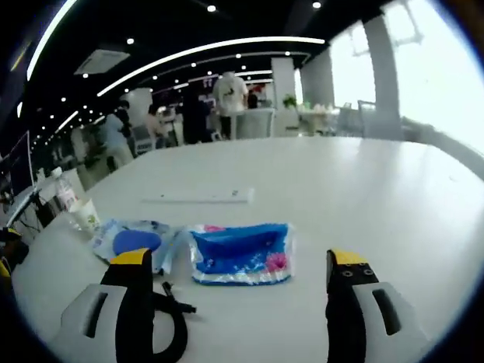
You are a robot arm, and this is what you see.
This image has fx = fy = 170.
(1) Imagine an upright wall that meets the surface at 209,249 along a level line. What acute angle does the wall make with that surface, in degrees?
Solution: 20
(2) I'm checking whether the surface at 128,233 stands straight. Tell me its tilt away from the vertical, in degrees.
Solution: 84
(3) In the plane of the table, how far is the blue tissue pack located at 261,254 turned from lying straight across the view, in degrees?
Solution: 1
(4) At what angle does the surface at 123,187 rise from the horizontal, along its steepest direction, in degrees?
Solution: 0
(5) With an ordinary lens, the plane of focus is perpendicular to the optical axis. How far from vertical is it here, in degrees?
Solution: 26
